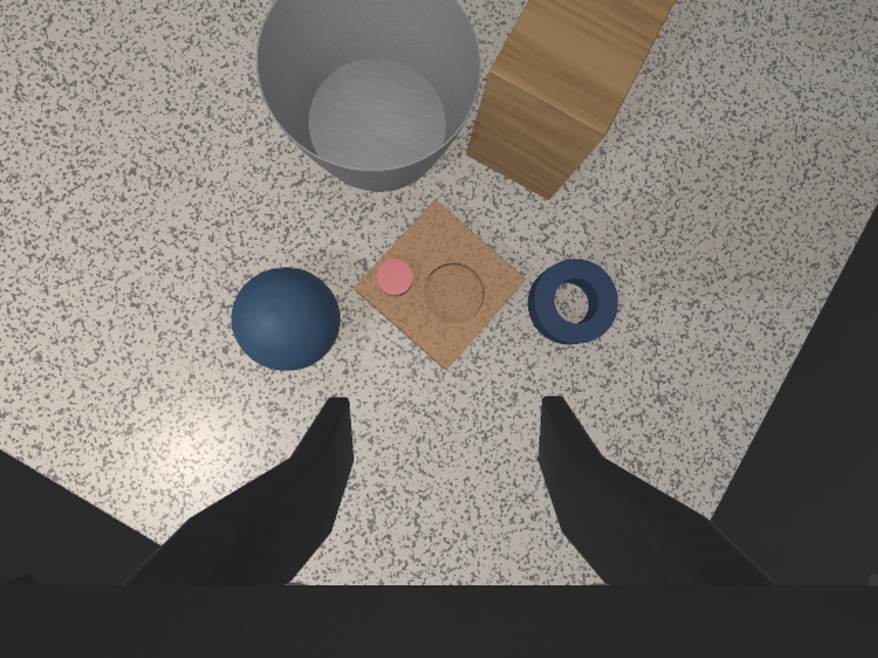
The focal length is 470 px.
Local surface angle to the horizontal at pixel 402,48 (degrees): 76 deg
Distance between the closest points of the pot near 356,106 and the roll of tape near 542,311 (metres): 0.106 m
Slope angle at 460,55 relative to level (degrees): 79 deg
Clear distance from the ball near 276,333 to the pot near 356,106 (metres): 0.065 m
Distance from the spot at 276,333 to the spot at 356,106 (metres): 0.187 m
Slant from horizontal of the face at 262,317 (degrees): 11 deg
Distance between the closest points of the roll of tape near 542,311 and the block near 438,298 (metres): 0.009 m
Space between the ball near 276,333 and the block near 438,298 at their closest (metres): 0.015 m
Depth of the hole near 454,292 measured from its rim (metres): 0.008 m
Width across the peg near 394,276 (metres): 0.024 m
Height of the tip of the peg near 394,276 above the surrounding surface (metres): 0.011 m
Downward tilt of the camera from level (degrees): 84 deg
